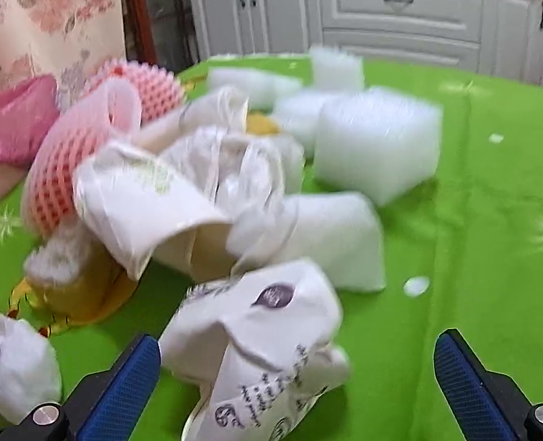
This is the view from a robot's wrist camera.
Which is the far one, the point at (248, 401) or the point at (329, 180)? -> The point at (329, 180).
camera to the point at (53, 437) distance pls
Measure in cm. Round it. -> 7cm.
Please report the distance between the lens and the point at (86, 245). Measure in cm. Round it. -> 20cm.
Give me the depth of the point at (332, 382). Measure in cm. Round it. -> 13cm.
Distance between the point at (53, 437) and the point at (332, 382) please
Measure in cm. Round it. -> 9cm.
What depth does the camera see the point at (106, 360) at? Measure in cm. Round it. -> 17cm.
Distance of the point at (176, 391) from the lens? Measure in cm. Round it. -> 15cm.
